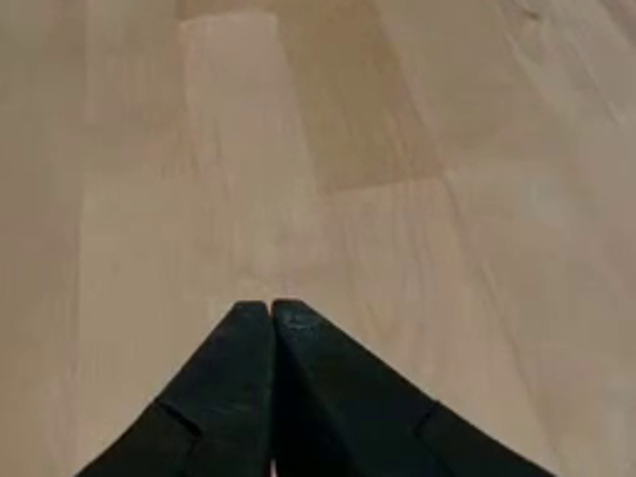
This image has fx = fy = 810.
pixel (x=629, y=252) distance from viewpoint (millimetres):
295
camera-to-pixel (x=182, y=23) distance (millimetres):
392
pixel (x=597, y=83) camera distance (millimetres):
350
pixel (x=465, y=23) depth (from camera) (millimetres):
380
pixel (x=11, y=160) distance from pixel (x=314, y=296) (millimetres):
151
